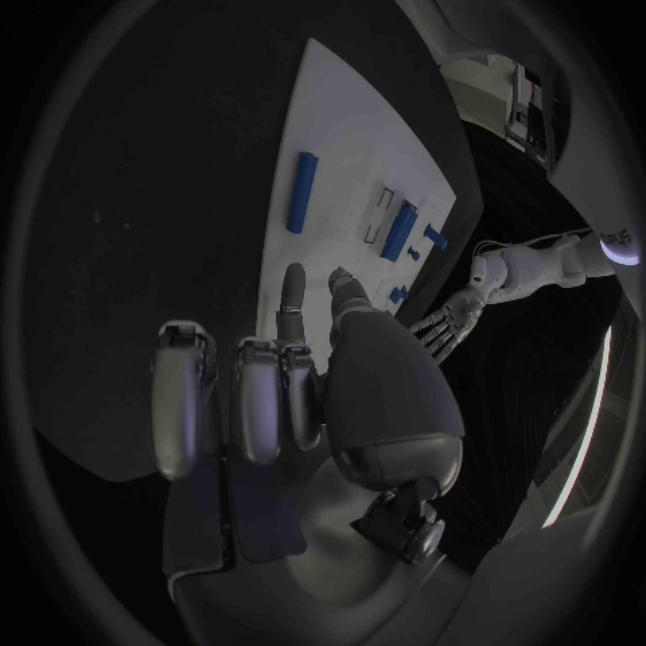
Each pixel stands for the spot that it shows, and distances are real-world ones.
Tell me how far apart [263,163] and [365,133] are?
9.9cm

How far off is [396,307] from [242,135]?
41.1cm

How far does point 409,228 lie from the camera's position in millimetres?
200

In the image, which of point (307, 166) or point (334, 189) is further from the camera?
point (334, 189)

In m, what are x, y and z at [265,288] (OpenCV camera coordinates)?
(-0.052, -0.027, 0.175)

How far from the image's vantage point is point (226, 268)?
0.140 m

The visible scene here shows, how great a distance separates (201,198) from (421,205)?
0.953ft

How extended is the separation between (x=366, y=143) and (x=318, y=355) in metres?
0.260

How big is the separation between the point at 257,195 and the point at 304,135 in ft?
0.170

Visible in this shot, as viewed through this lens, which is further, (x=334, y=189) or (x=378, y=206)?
(x=378, y=206)

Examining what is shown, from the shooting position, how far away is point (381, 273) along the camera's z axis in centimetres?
28.7

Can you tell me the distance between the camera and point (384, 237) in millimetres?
216

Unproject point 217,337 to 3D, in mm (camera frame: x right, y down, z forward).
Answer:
(-109, 13, 178)

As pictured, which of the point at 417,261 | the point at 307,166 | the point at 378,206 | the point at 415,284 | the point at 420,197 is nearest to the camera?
the point at 307,166

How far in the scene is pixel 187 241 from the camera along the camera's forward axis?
0.108 metres

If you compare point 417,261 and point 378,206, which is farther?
point 417,261

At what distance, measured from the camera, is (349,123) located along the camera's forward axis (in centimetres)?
11.8

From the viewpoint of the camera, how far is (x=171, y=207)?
8.9cm

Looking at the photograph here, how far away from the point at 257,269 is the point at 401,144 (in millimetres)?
196

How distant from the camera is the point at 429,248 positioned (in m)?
0.346

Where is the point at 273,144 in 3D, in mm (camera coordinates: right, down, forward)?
(-32, -102, 104)

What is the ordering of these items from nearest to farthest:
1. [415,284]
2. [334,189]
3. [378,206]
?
[334,189] < [378,206] < [415,284]

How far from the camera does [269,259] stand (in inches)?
6.18
